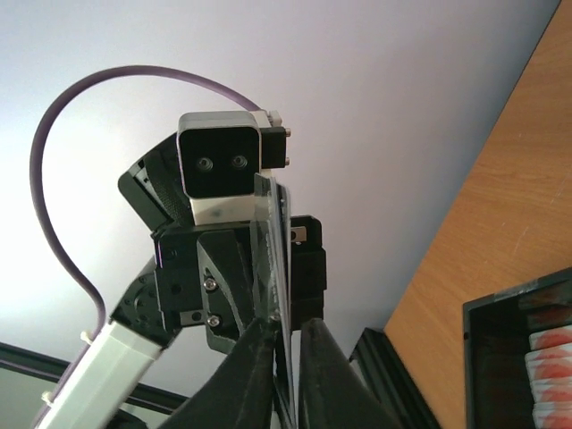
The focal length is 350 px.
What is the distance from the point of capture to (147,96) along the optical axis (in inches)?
21.81

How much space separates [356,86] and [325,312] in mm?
433

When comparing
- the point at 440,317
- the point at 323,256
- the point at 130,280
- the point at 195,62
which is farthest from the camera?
the point at 130,280

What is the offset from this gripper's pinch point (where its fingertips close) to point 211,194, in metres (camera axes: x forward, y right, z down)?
(0.103, -0.044, -0.043)

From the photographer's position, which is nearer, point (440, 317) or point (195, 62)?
point (440, 317)

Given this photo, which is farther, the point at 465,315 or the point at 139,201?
the point at 465,315

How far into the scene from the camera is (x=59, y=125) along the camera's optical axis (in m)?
0.56

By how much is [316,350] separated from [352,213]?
1.949 ft

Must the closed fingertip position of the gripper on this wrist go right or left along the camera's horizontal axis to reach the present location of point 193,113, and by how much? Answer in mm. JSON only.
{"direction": "left", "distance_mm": 50}

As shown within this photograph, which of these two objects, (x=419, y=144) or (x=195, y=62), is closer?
(x=195, y=62)

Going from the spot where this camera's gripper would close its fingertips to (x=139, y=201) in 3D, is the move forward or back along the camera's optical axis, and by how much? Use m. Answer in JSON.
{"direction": "forward", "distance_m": 0.178}

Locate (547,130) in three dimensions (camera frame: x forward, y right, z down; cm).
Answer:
(43.9, 33.3, -10.4)

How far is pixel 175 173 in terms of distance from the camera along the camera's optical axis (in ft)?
0.85

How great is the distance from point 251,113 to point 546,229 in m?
0.37

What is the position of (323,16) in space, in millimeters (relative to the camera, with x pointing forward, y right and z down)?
(568, 61, -321)

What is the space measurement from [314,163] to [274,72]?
0.17 m

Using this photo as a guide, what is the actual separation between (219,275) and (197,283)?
4.7 centimetres

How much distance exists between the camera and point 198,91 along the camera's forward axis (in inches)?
21.95

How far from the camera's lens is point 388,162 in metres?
0.63

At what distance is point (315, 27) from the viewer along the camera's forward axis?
57.2cm

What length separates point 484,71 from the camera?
1.961 ft

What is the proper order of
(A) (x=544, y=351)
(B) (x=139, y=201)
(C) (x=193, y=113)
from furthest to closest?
(A) (x=544, y=351) > (B) (x=139, y=201) > (C) (x=193, y=113)

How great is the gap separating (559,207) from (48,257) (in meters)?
0.78

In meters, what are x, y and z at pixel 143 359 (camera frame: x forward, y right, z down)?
(0.312, -0.128, 0.132)

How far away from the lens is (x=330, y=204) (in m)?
0.65

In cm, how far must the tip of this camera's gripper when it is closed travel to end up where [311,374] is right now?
3.2

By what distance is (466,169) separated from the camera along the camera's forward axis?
0.64 meters
